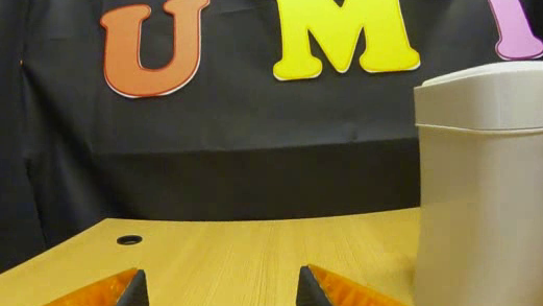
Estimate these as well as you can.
Depth estimate for the spot at pixel (366, 226), please. Answer in inches. Answer in a sentence.
Answer: In camera coordinates, the spot at pixel (366, 226) has a depth of 26.1 inches.
is the spot at pixel (410, 227) more distant from the lens than the spot at pixel (258, 127)
Answer: no
Say the depth of the spot at pixel (188, 5). Answer in inches. Answer in a sentence.
Answer: The z-distance from the camera to the spot at pixel (188, 5) is 29.1 inches.
Which one's further back, the spot at pixel (70, 241) or the spot at pixel (281, 213)? Answer in a sentence.
Answer: Of the spot at pixel (70, 241) and the spot at pixel (281, 213), the one with the larger depth is the spot at pixel (281, 213).
I'd like the distance from the camera to the spot at pixel (317, 192). Answer in inches. Answer in a sentence.
Answer: The estimated depth of the spot at pixel (317, 192) from the camera is 29.6 inches.
